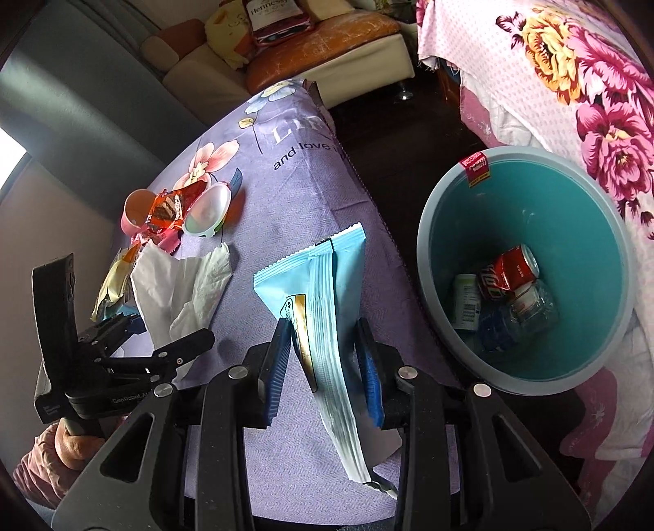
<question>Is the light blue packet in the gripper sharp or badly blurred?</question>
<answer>Fairly sharp</answer>
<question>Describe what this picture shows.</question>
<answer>A black gripper holds a light blue packet over a purple cloth scattered with wrappers and cups, next to a bin with cans and other containers inside.</answer>
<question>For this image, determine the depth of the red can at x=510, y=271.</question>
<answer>~0.281 metres.</answer>
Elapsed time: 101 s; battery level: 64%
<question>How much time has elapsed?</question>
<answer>The elapsed time is 101 s.</answer>
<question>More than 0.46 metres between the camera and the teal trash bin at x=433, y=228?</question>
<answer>No.</answer>
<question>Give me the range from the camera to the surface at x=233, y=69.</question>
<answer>~0.848 metres.</answer>
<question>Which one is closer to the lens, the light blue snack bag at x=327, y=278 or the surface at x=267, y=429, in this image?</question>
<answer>The light blue snack bag at x=327, y=278.</answer>
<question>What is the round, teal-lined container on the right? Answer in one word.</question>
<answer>Bin</answer>
